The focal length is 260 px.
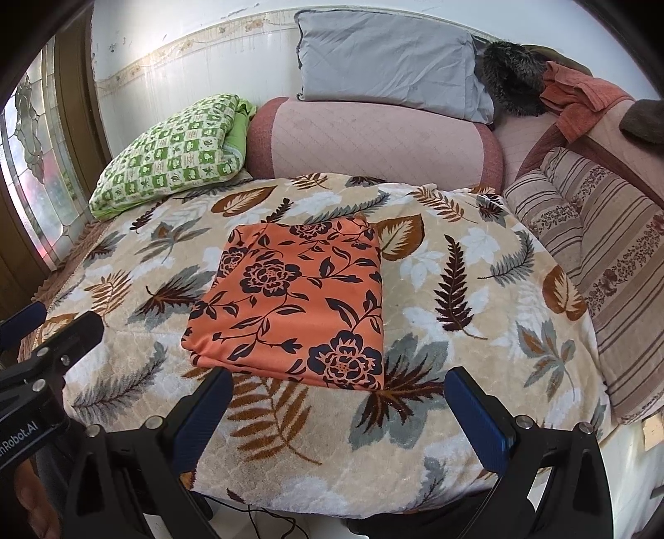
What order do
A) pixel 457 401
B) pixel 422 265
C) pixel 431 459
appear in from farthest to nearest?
pixel 422 265, pixel 431 459, pixel 457 401

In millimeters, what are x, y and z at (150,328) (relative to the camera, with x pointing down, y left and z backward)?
(57, 290, -320)

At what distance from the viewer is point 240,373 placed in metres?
0.284

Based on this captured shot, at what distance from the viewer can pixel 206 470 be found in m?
0.212

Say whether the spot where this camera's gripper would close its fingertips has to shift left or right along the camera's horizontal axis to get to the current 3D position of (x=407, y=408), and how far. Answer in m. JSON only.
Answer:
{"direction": "right", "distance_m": 0.082}

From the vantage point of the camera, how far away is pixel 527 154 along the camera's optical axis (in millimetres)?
558

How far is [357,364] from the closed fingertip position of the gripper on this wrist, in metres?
0.157

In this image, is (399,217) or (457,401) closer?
(457,401)

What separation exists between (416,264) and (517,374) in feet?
0.831

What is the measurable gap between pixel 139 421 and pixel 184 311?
0.606ft

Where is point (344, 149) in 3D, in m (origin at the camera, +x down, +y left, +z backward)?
(-0.396, -0.023, -0.631)

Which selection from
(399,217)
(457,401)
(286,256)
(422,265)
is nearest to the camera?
(457,401)

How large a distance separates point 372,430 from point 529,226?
64.1cm

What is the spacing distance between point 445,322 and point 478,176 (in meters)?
0.565

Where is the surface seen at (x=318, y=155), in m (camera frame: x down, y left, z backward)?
(-0.383, 0.050, -0.642)

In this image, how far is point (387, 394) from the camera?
0.920ft

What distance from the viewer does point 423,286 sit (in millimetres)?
401

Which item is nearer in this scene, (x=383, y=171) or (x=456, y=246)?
(x=456, y=246)

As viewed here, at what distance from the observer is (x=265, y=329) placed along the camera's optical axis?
0.936 feet

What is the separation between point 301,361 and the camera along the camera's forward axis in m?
0.265

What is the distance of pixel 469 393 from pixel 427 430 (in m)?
0.204

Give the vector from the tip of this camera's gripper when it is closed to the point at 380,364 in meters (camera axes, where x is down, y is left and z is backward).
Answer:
(0.045, -0.049, -0.152)

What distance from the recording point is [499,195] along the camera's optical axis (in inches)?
26.10

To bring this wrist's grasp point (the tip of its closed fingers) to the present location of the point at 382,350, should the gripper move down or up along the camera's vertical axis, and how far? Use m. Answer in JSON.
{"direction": "down", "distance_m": 0.031}

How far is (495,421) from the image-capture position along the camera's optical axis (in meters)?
0.067

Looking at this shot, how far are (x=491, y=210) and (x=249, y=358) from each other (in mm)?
665

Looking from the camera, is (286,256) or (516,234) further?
(516,234)
